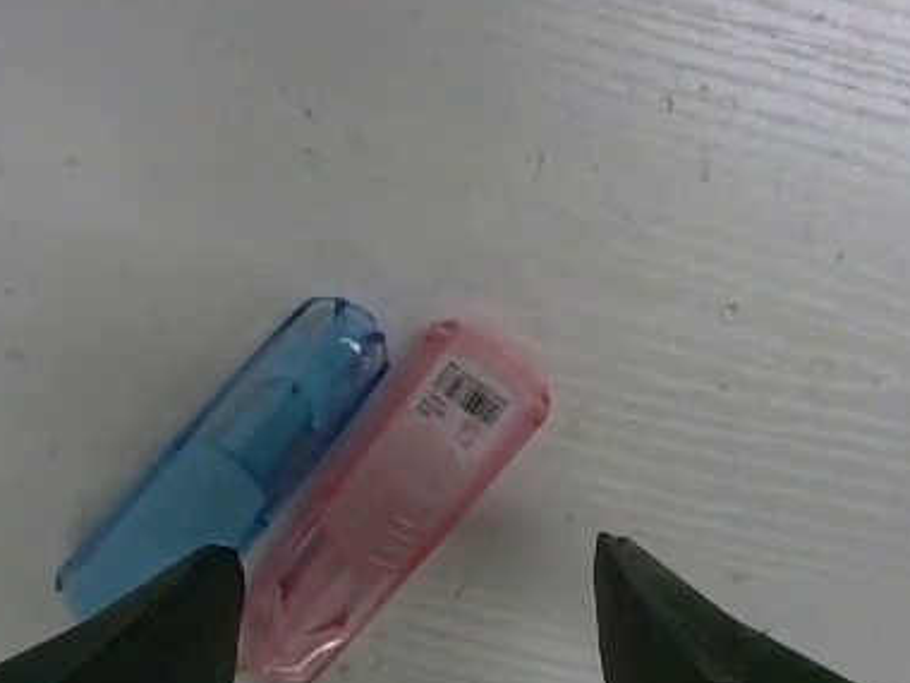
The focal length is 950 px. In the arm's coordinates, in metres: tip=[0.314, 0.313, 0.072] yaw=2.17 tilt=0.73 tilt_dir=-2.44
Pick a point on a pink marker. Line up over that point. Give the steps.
Pink marker: at (463, 406)
Where the gripper would land: (437, 517)
Error right in the picture: about 0.005 m
Error up in the picture: about 0.020 m
Picture right, in the arm's axes = (cos(yaw), sin(yaw)) = (cos(2.17), sin(2.17)) = (-0.564, 0.826)
Picture up, in the arm's axes = (-sin(yaw), cos(yaw)) = (-0.826, -0.564)
Move = error right * picture right + error up * picture up = 0.005 * (-0.564, 0.826) + 0.020 * (-0.826, -0.564) = (-0.019, -0.007) m
Target = tip + move = (0.314, 0.313) + (-0.019, -0.007) = (0.295, 0.306) m
Distance to move = sqrt((-0.019)^2 + (-0.007)^2) = 0.02025 m
Lined up to begin with (within 0.02 m)? 0.02025 >= 0.02, so no
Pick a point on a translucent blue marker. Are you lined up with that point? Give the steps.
Translucent blue marker: at (245, 454)
Where the gripper would land: (437, 517)
Error right in the picture: about -0.035 m
Error up in the picture: about 0.012 m
Picture right, in the arm's axes = (cos(yaw), sin(yaw)) = (cos(2.17), sin(2.17)) = (-0.564, 0.826)
Picture up, in the arm's axes = (-sin(yaw), cos(yaw)) = (-0.826, -0.564)
Move = error right * picture right + error up * picture up = -0.035 * (-0.564, 0.826) + 0.012 * (-0.826, -0.564) = (0.010, -0.036) m
Target = tip + move = (0.314, 0.313) + (0.010, -0.036) = (0.324, 0.277) m
Distance to move = sqrt(0.010^2 + (-0.036)^2) = 0.037 m
Lined up (within 0.02 m)? 0.037 >= 0.02, so no
